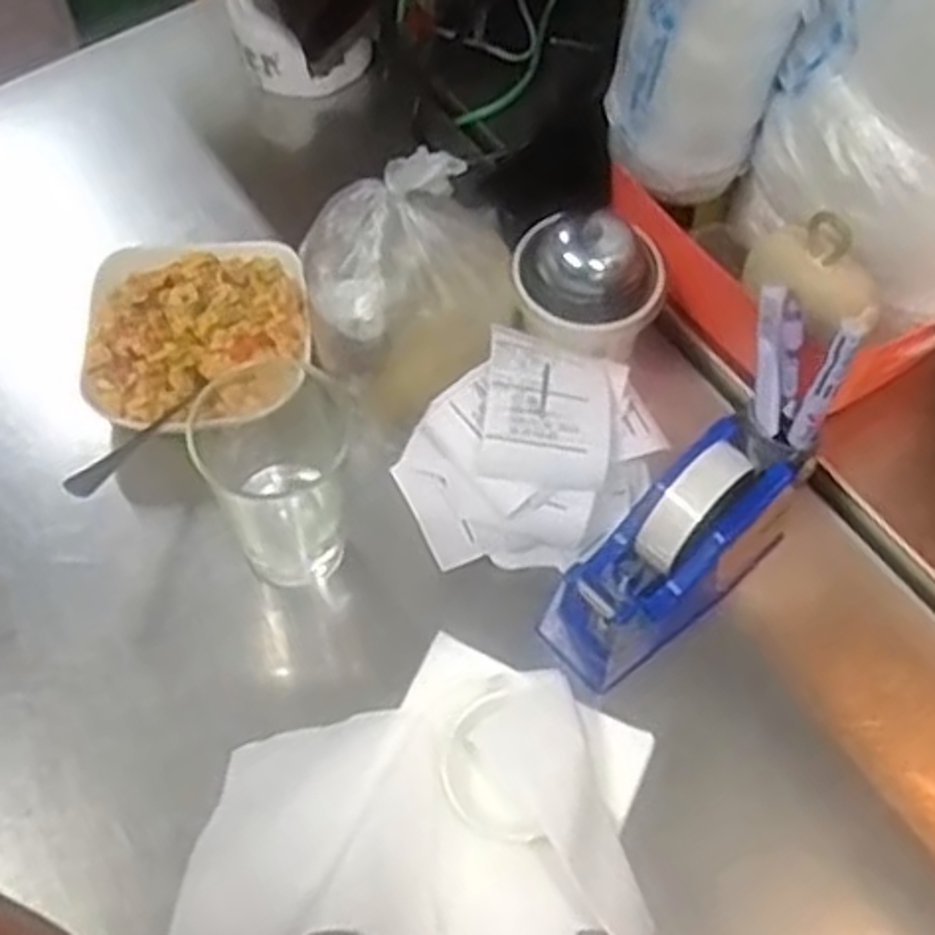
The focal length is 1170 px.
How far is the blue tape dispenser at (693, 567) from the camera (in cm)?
68.9
